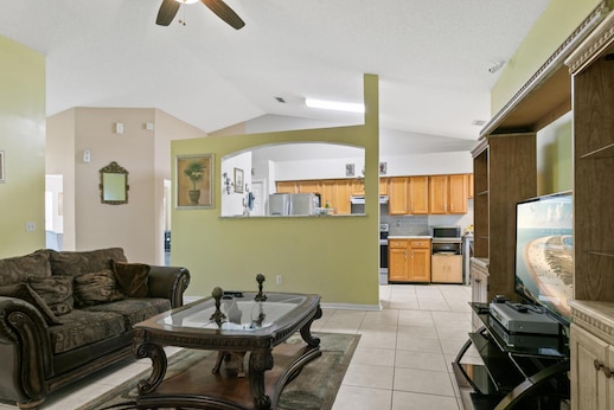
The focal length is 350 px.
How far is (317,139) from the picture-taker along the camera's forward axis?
4.84 m

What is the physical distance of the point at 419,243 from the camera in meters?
6.66

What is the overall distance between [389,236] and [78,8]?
592cm

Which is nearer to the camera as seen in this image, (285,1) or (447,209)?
(285,1)

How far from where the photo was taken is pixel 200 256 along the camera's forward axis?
5.28m

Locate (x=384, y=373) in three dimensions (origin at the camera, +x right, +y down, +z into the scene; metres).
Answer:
(0.59, 1.29, 2.68)

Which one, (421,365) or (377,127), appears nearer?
(421,365)

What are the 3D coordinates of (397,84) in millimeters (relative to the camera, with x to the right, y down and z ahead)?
(1223, -1621, 4689)

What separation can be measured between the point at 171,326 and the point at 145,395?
1.49 ft

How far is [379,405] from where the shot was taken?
7.29ft

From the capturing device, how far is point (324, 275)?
475 centimetres

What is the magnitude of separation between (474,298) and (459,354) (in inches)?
32.9

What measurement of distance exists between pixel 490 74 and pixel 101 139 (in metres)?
6.04

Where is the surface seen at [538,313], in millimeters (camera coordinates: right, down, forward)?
(1430, 670, 2152)

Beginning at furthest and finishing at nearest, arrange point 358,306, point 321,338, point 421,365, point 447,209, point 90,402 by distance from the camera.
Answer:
1. point 447,209
2. point 358,306
3. point 321,338
4. point 421,365
5. point 90,402

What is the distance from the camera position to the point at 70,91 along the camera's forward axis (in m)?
5.35

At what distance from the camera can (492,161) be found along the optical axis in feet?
9.52

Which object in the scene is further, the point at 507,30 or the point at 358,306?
the point at 358,306

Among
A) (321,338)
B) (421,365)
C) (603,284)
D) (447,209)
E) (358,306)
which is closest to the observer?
(603,284)

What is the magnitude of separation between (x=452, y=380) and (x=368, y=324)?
1482mm

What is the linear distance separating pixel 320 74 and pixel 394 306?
11.1 feet

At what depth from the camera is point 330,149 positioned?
776cm

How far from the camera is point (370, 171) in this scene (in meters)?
4.65
